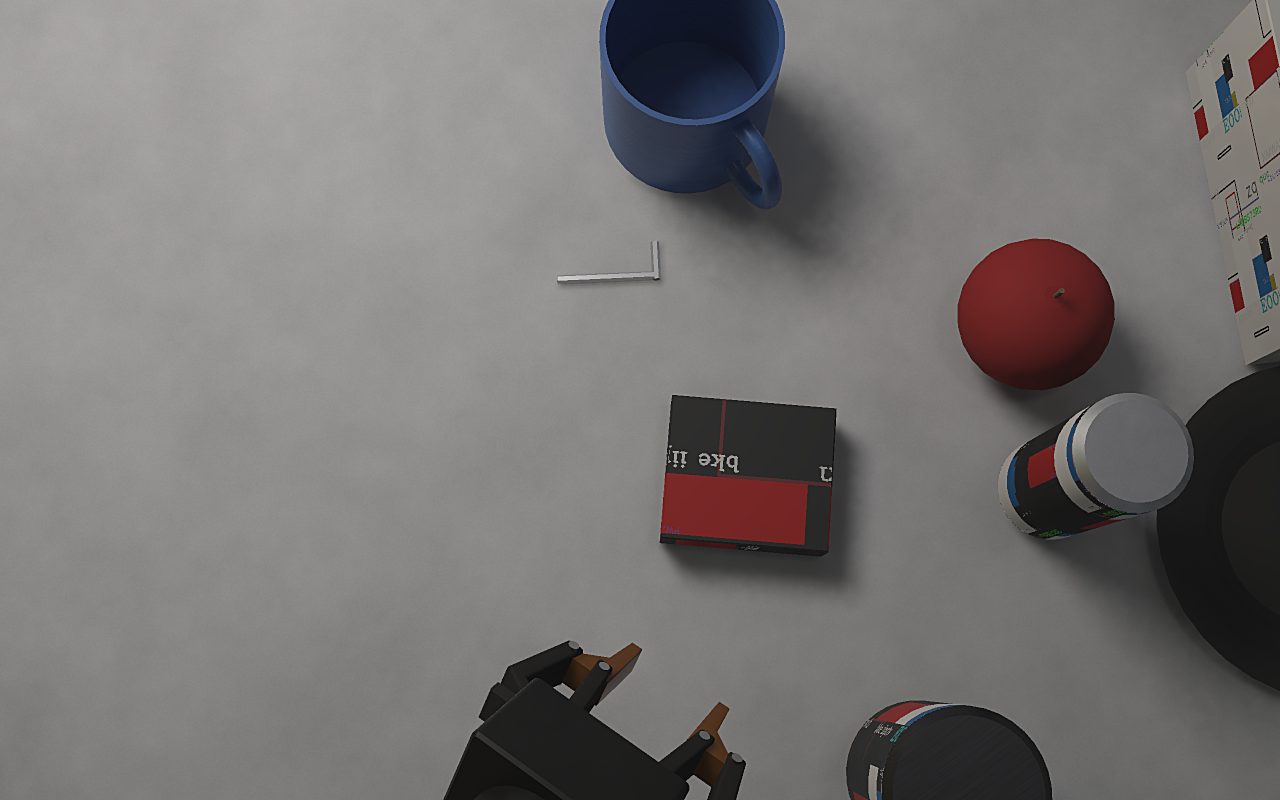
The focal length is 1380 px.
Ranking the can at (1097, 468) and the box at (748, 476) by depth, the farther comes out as the box.
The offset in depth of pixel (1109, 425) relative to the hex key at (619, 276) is -14.7 cm.
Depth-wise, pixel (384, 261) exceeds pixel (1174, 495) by 15.5 cm.
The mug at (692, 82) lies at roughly 76.8 cm from the camera.
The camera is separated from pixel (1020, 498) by 68.8 cm.
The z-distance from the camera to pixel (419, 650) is 71.2 cm.
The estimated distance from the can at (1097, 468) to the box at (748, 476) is 17.7 cm.
